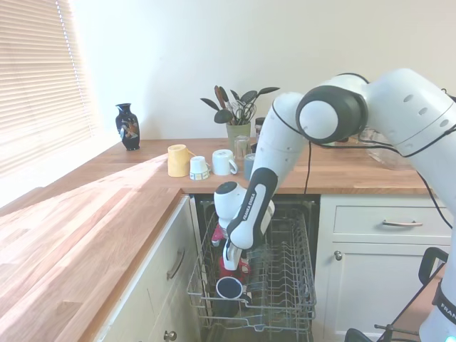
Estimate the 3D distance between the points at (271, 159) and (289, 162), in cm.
4.5
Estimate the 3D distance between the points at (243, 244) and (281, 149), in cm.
27.4
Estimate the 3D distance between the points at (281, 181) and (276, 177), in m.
0.023
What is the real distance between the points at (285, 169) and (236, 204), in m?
0.219
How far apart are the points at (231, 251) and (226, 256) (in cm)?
2.3
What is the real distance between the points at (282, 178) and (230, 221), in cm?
25.6
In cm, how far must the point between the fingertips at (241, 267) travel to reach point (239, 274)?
5.8
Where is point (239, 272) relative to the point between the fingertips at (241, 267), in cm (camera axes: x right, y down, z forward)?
-0.8, -0.4, -6.1
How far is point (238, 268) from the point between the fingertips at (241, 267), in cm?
8.2
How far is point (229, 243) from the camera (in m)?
0.863
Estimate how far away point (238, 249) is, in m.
0.908
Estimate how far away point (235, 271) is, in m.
0.942
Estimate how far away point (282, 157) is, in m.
0.658
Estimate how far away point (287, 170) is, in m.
0.675
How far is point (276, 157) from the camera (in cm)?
66.0
